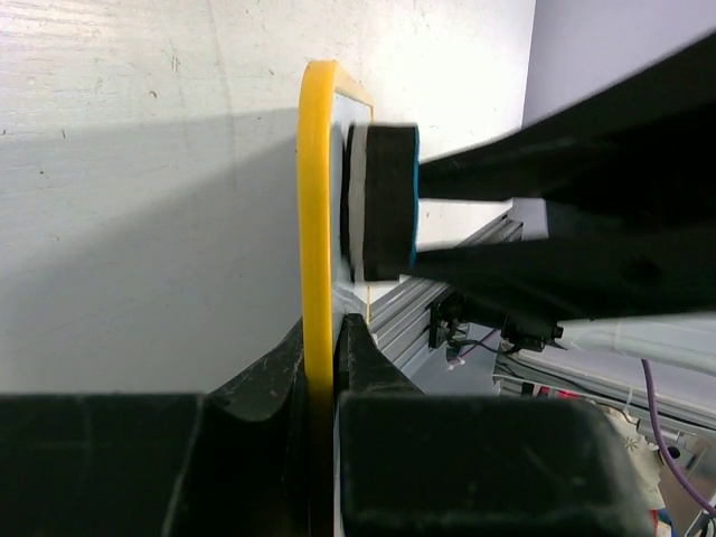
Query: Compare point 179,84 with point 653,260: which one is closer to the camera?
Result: point 653,260
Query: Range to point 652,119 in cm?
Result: 12.0
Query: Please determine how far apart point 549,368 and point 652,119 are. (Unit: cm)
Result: 84.2
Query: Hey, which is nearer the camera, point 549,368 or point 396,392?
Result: point 396,392
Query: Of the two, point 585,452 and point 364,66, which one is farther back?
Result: point 364,66
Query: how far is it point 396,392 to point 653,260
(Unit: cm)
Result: 8.5
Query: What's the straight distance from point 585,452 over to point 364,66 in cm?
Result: 35.3
